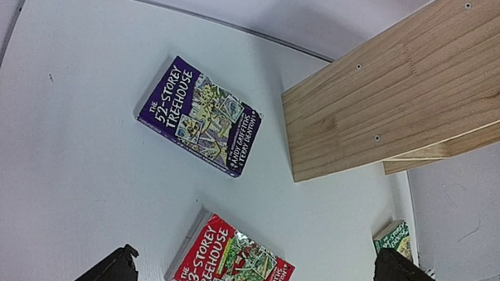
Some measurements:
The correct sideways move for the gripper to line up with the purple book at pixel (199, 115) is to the left.
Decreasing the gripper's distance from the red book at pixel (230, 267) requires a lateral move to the left.
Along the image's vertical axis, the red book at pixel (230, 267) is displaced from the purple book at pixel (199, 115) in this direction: down.
